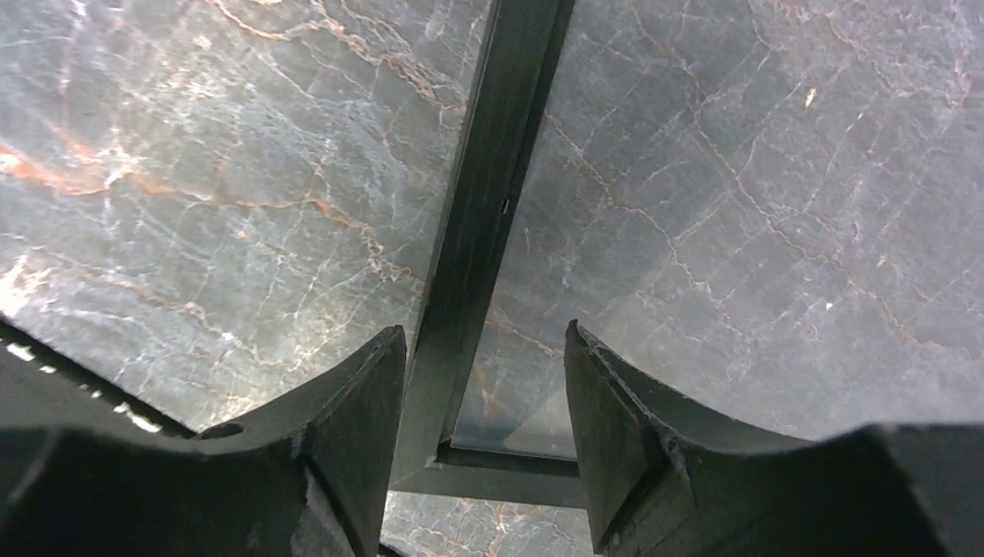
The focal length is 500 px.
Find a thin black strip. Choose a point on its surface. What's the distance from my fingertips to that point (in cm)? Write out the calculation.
Where the fingertips would meet: pixel (484, 336), depth ≈ 15.0 cm
Thin black strip: pixel (462, 234), depth ≈ 15.7 cm
Forward = object depth − fingertip depth = 15.7 − 15.0 = 0.7 cm
Right of the fingertips ≈ -0.7 cm
Down from the fingertips ≈ -3.1 cm
Total distance = √(forward² + right² + down²) = √(0.7² + (-0.7)² + (-3.1)²) = 3.3 cm
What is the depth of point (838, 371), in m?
0.204
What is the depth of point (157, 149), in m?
0.138
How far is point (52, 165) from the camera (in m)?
0.136
